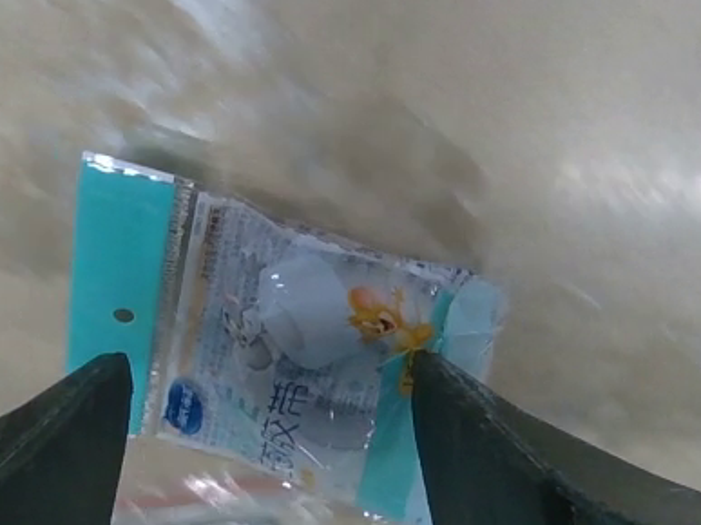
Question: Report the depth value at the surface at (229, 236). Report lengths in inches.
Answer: 5.9

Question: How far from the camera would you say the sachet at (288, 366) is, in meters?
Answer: 0.152

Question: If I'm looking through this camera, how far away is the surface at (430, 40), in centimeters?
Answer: 13.7

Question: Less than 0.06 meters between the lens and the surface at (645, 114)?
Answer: no

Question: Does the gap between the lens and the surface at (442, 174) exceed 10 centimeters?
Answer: yes

